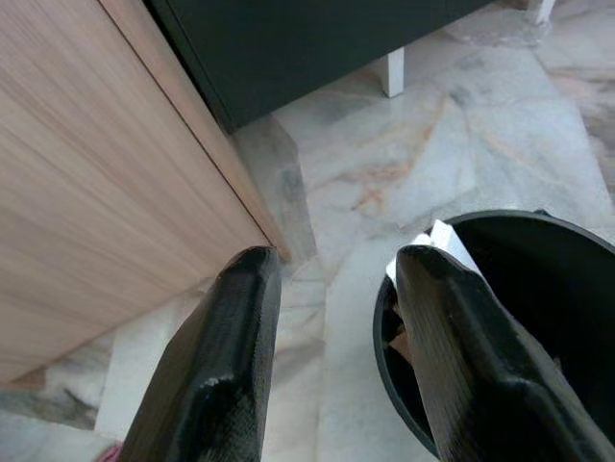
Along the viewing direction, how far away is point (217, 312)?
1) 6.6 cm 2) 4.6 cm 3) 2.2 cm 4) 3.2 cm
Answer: 1
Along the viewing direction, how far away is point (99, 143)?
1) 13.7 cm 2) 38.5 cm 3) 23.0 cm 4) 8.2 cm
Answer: 2
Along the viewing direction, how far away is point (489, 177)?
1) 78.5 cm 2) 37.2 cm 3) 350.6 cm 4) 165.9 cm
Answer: 1
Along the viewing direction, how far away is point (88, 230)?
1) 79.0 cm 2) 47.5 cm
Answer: 2
